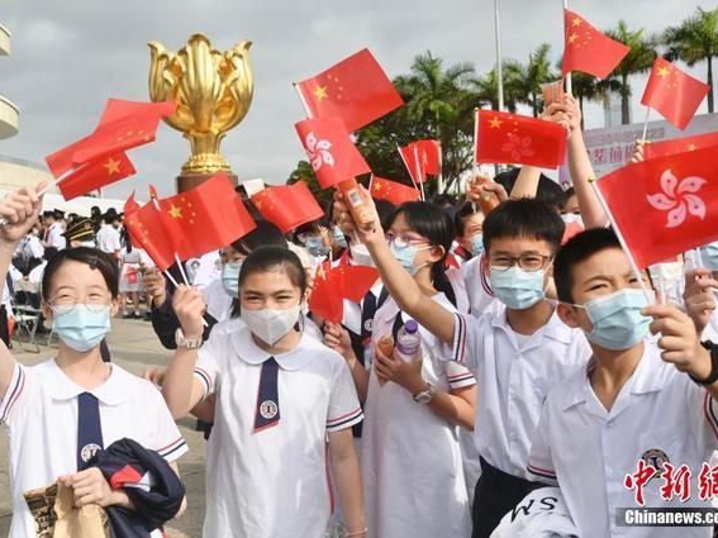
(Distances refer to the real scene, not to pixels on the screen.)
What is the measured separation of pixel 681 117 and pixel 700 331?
260 centimetres

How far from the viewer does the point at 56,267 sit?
2.13 metres

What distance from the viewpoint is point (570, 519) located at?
1.70 m

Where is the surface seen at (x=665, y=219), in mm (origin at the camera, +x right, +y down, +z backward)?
(723, -116, -1676)

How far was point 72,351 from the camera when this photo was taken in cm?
210

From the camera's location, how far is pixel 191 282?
4.71 metres

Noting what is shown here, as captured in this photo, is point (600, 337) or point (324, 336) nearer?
point (600, 337)

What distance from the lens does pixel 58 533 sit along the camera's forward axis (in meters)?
1.79

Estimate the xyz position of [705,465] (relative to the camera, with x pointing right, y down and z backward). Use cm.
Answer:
(83, 47, -170)

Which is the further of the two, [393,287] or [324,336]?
[324,336]

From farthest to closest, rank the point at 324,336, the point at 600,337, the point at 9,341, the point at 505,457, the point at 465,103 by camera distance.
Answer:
the point at 465,103 > the point at 9,341 > the point at 324,336 > the point at 505,457 > the point at 600,337

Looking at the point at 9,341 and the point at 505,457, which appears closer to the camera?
the point at 505,457

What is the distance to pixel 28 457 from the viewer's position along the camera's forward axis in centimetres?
196

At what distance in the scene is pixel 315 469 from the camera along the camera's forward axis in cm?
227

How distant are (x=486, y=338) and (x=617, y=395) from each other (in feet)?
1.94

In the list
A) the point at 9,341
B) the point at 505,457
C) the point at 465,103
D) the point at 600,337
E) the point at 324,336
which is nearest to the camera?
the point at 600,337

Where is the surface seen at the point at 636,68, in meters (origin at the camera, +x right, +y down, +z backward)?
(10.06, -7.26, -25.80)

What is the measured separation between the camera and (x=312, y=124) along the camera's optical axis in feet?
8.85

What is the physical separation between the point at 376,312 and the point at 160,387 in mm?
1045

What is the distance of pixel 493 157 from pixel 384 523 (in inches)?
65.9

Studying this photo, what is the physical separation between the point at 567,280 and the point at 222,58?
433 inches

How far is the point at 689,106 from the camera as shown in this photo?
4.13 m

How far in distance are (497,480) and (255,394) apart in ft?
2.64
